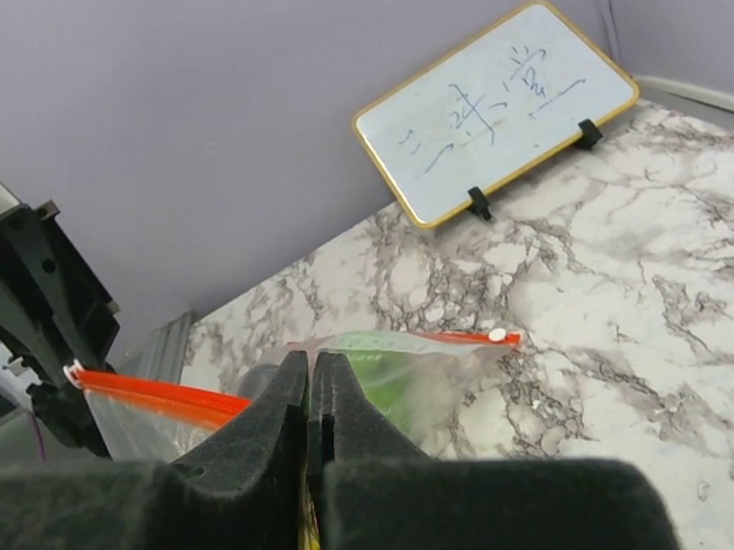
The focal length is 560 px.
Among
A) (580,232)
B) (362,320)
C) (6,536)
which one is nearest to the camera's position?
(6,536)

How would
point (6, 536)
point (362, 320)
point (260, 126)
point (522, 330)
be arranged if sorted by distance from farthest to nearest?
1. point (260, 126)
2. point (362, 320)
3. point (522, 330)
4. point (6, 536)

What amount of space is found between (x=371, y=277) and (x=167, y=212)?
34.1cm

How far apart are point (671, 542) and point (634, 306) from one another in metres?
0.474

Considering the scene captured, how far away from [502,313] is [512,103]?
0.980 ft

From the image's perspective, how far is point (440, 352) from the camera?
0.499m

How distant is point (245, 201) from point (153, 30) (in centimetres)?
25.7

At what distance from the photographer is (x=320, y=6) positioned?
2.359 feet

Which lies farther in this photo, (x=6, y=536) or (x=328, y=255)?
(x=328, y=255)

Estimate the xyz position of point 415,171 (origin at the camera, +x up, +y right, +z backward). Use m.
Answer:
(0.129, 0.060, -0.703)

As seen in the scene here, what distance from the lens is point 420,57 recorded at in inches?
30.24

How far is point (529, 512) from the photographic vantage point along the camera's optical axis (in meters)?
0.032

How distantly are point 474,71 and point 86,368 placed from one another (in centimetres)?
60.7

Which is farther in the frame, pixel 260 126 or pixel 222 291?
pixel 222 291

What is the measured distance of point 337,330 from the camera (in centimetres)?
65.6

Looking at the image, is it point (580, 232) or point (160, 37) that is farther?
point (160, 37)

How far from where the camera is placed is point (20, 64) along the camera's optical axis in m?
0.695

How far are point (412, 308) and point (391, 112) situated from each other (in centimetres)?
28.7

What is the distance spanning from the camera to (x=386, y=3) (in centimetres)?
72.8

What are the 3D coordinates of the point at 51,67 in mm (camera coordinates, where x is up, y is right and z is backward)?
(269, -408, -703)

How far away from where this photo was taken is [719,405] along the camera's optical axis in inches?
14.38

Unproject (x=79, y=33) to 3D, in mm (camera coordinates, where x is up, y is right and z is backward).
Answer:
(306, -363, -690)

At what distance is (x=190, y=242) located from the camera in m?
0.854
